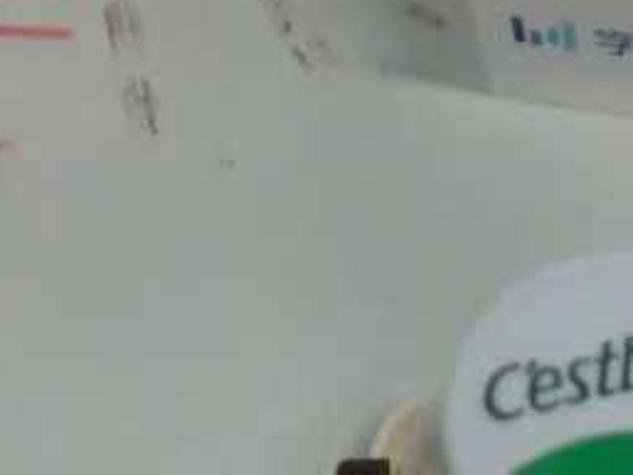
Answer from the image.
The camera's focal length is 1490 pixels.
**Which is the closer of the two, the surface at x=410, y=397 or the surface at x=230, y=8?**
The surface at x=410, y=397 is closer to the camera.

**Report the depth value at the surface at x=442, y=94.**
Close to 447 millimeters.

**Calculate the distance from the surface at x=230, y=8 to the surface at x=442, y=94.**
Close to 77 millimeters.

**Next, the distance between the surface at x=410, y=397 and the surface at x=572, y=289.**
Around 263 millimeters, point to point.

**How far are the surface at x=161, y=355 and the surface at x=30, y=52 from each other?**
approx 119 millimeters

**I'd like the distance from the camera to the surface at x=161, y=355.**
It's roughly 433 millimeters from the lens.

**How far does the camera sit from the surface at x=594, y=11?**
Maybe 386 millimeters.

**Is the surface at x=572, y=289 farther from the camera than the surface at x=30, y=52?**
No.

